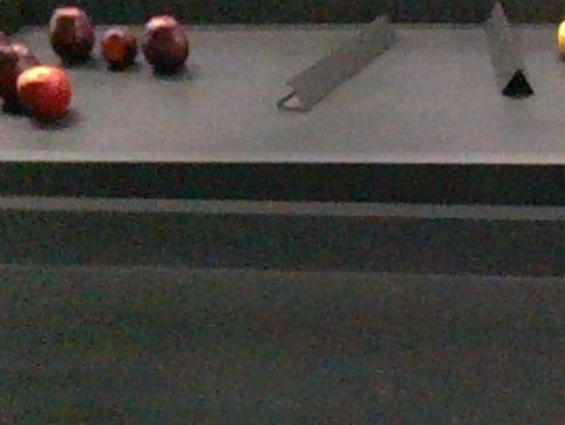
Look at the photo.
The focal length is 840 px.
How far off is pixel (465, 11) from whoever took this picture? 152.1 centimetres
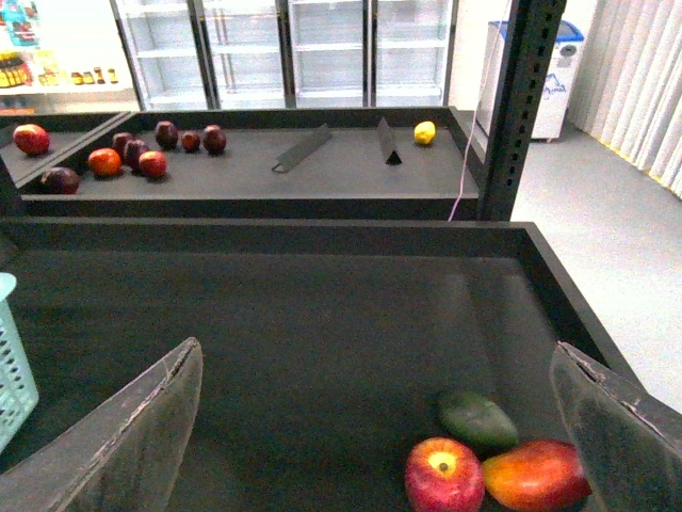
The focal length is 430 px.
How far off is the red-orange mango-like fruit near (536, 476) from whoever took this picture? 43.0 centimetres
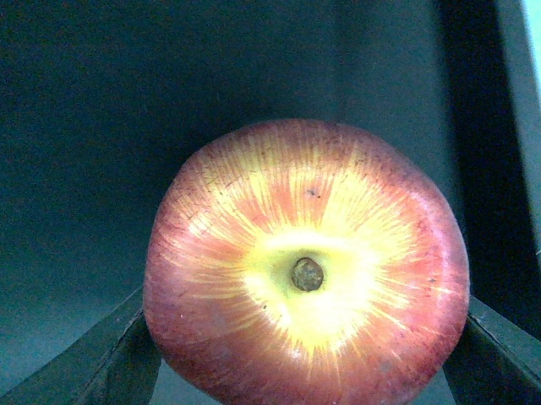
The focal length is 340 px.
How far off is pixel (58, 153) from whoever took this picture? 27.6 centimetres
